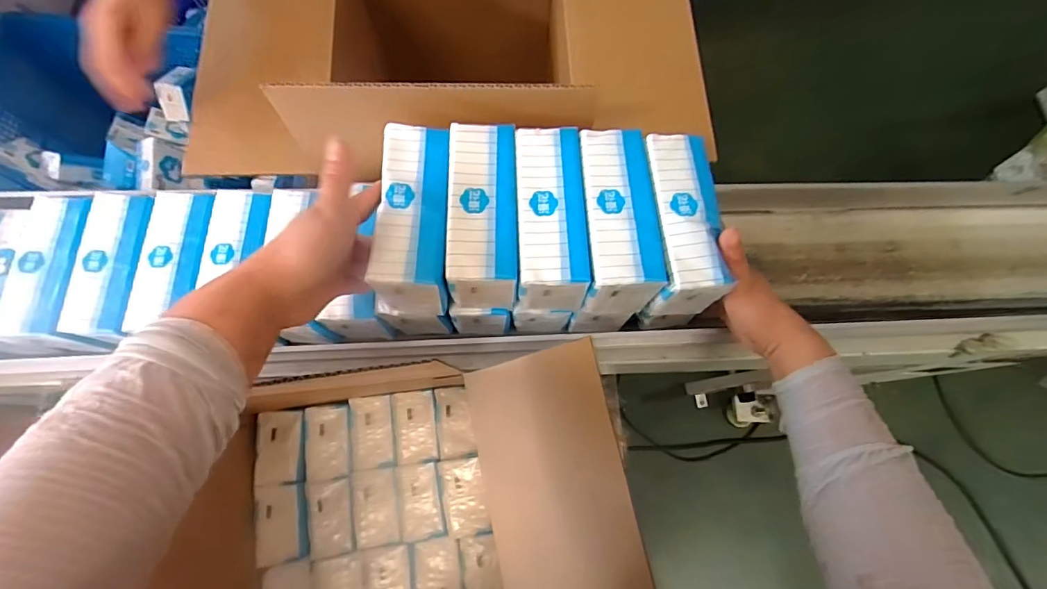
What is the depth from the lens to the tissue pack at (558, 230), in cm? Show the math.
Edge pixels: (551, 128), (556, 310)
Actual size across the view ≈ 15.6 cm
Size in pixels = √((556 − 551)² + (310 − 128)²) = 182 px
Focal length ≈ 490 px
Depth = focal length × actual size ÷ size in pixels = 490 × 15.6 ÷ 182 = 42.0 cm
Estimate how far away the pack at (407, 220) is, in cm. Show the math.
Edge pixels: (408, 125), (407, 314)
Actual size across the view ≈ 15.9 cm
Size in pixels = √((408 − 407)² + (314 − 125)²) = 189 px
Depth = focal length × actual size ÷ size in pixels = 490 × 15.9 ÷ 189 = 41.2 cm
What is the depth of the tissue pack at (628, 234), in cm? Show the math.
Edge pixels: (622, 130), (625, 313)
Actual size across the view ≈ 15.8 cm
Size in pixels = √((625 − 622)² + (313 − 130)²) = 183 px
Depth = focal length × actual size ÷ size in pixels = 490 × 15.8 ÷ 183 = 42.3 cm
